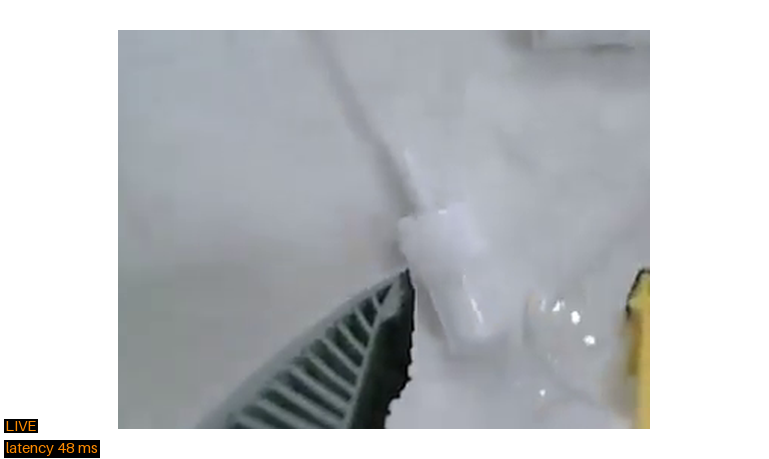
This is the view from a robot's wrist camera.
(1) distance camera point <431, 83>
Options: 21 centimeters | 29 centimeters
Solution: 21 centimeters
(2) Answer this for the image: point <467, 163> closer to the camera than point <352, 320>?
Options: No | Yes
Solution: No
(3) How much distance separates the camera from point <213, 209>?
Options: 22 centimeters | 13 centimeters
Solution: 22 centimeters
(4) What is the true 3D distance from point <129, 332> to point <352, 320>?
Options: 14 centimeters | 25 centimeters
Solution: 14 centimeters
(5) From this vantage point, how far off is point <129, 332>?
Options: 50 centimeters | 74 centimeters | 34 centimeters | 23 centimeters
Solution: 23 centimeters
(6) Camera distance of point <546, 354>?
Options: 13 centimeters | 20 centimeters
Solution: 20 centimeters
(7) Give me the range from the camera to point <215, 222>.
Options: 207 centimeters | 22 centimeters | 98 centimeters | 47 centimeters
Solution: 22 centimeters
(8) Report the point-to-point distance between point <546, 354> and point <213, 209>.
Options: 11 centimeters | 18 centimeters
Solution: 11 centimeters
